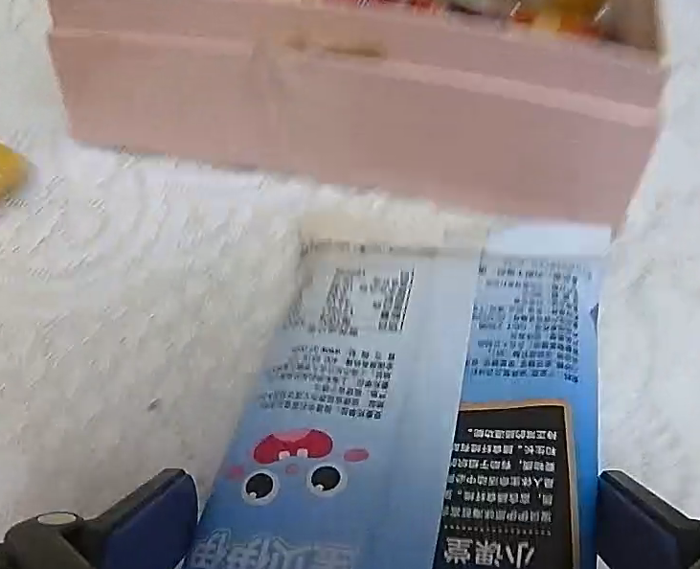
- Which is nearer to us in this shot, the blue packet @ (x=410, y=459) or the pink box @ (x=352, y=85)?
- the blue packet
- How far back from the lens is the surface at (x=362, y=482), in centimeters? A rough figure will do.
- approximately 13 cm
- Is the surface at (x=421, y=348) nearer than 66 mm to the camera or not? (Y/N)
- N
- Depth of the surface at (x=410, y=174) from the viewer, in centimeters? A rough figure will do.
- approximately 24 cm
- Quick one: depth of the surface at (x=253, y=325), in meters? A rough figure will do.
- approximately 0.21 m
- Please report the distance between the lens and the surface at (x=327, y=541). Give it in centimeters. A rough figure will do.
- approximately 12 cm
